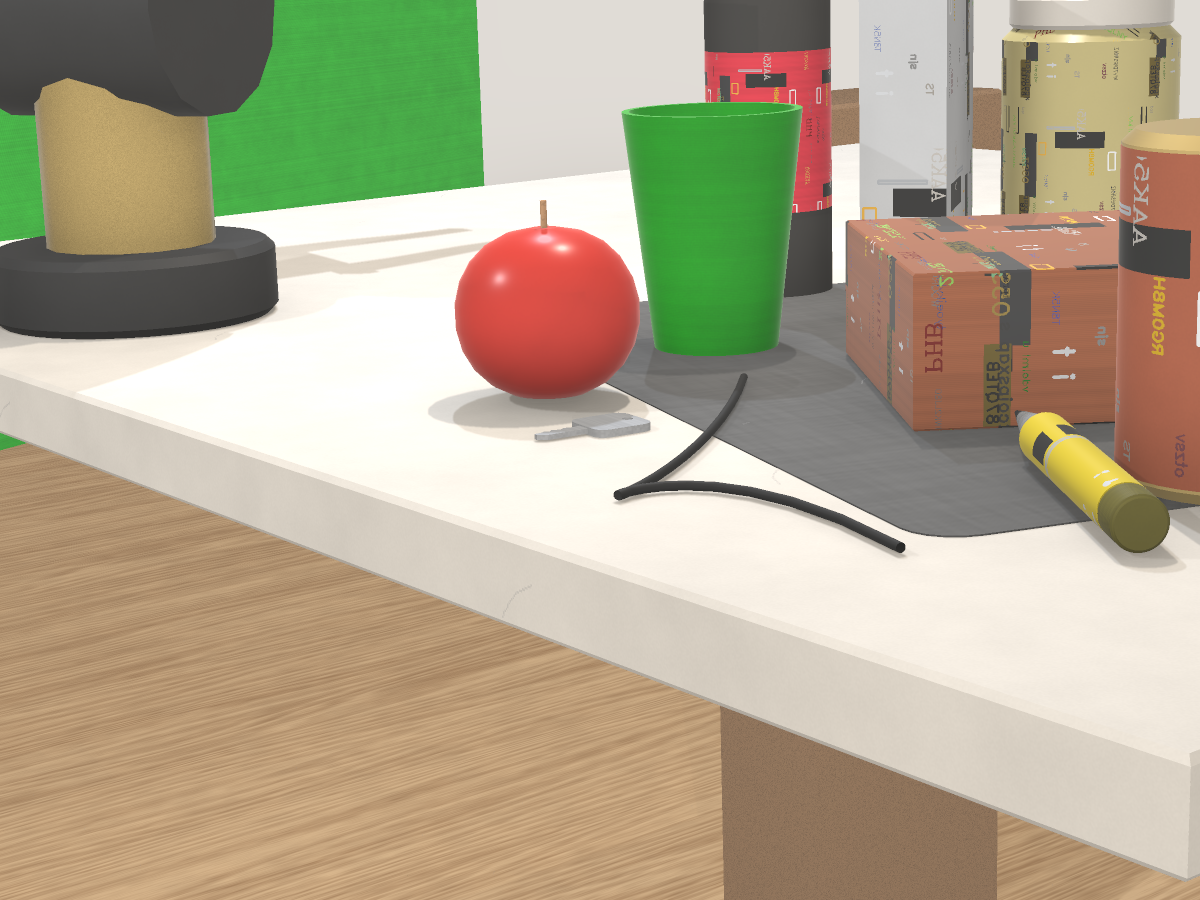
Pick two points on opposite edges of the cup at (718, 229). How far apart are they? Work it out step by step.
True span: about 6.2 cm
Edges: (638, 229), (789, 229)
Apparent span = 789 - 638 = 151 px
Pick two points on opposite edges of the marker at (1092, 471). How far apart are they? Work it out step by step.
True span: about 1.6 cm
Edges: (1069, 497), (1107, 456)
Apparent span = sqrt((1107 - 1069)^2 + (497 - 456)^2) = 56 px
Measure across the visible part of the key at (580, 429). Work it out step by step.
True span: about 4.3 cm
Edges: (534, 436), (647, 420)
Apparent span = sqrt((647 - 534)^2 + (436 - 420)^2) = 114 px
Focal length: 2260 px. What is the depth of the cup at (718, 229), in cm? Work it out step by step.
Distance = focal length * true span / apparent span = 2260 * 6.2 / 151 = 92.8 cm
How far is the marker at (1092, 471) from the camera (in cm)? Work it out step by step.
Distance = focal length * true span / apparent span = 2260 * 1.6 / 56 = 64.6 cm
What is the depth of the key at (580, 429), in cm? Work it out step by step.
Distance = focal length * true span / apparent span = 2260 * 4.3 / 114 = 85.2 cm
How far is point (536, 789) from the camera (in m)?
2.999
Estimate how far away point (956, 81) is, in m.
0.977
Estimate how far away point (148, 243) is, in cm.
103.8
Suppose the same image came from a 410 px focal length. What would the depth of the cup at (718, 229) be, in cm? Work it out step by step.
Distance = focal length * true span / apparent span = 410 * 6.2 / 151 = 16.8 cm
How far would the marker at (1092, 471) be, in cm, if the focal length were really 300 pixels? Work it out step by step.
Distance = focal length * true span / apparent span = 300 * 1.6 / 56 = 8.6 cm
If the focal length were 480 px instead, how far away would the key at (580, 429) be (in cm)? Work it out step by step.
Distance = focal length * true span / apparent span = 480 * 4.3 / 114 = 18.1 cm
